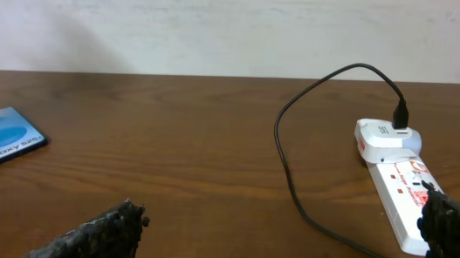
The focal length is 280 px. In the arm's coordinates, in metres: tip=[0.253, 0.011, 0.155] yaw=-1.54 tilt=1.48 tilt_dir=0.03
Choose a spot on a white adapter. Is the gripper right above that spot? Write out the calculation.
White adapter: pixel (389, 145)
Going straight down, the gripper lands: below the image
Gap right in the image: about 0.135 m
Gap up in the image: about 0.210 m
Image right, in the arm's axes = (cos(yaw), sin(yaw)) = (cos(-1.54), sin(-1.54)) = (0.031, -1.000)
Image up, in the arm's axes = (-sin(yaw), cos(yaw)) = (1.000, 0.031)
Move = gap right * image right + gap up * image up = 0.135 * (0.031, -1.000) + 0.210 * (1.000, 0.031) = (0.214, -0.128) m
Goal = tip + move = (0.253, 0.011) + (0.214, -0.128) = (0.467, -0.117) m
Distance to move = sqrt(0.214^2 + (-0.128)^2) = 0.249 m
Lined up (within 0.02 m)? 0.249 >= 0.02, so no
